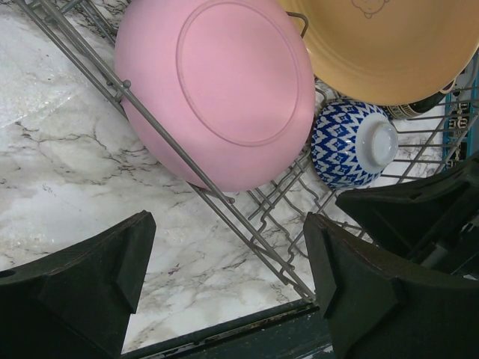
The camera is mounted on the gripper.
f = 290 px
Say the blue-white patterned bowl at x=355, y=136 is blown rightward. Does it drift toward the middle or the edge of the image? Answer: The edge
Suppose the planner mirrors the frame horizontally. Which side, right or left, holds the pale yellow plate at x=382, y=51? Answer: Left
